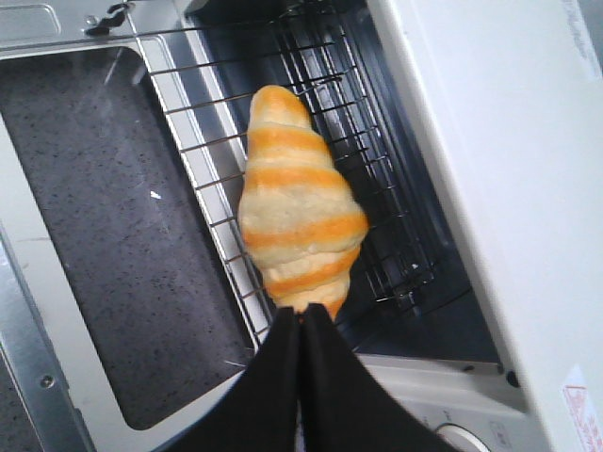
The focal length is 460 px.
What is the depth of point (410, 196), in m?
0.409
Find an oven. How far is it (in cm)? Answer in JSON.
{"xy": [457, 112], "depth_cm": 21.3}
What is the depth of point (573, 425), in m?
0.224
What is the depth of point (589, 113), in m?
0.320
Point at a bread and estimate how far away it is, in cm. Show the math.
Position in the image: (304, 226)
Endpoints: (250, 116), (341, 305)
Size in the image = √((341 - 250)² + (305 - 116)²) = 210 px
Actual size ≈ 12.5 cm
Distance = focal length · actual size / size in the image = 460 · 12.5 / 210 = 27.4 cm
